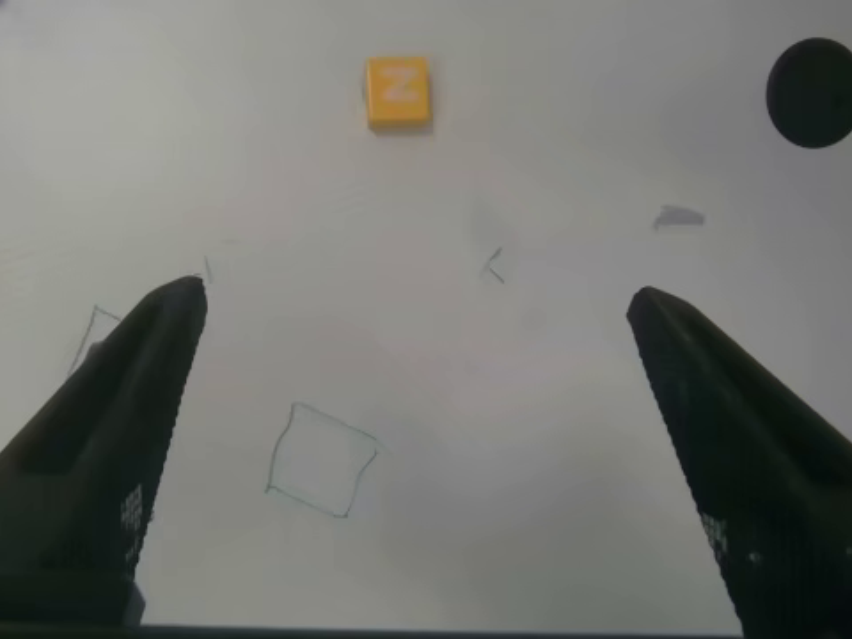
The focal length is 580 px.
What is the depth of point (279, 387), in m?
0.30
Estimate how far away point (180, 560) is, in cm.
30.0
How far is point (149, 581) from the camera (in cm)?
29.9
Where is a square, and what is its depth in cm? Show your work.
Pixel: (323, 451)
Edge pixels: (304, 504), (338, 420)
Apparent span = sqrt((338 - 304)^2 + (504 - 420)^2) = 91 px
Actual span: about 4.8 cm
Distance from the camera = focal length * actual span / apparent span = 580 * 4.8 / 91 = 30.6 cm
